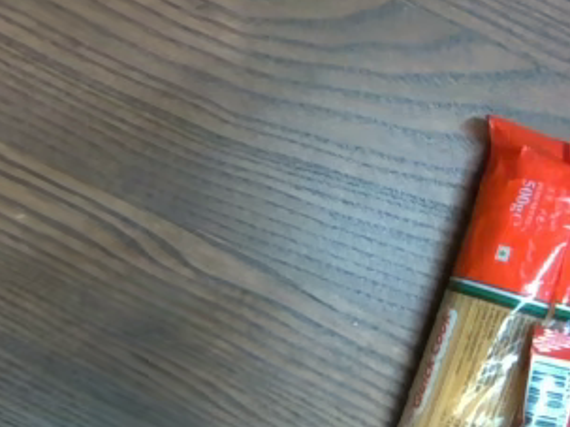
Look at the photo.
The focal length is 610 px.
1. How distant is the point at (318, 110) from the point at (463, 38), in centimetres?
6.6 cm
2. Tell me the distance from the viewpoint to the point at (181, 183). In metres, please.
0.249 m
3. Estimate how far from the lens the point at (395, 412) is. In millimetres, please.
256 mm
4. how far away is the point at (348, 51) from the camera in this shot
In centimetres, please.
25.9 cm
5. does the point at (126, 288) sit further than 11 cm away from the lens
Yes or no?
Yes
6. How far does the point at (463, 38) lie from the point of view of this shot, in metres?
0.264 m
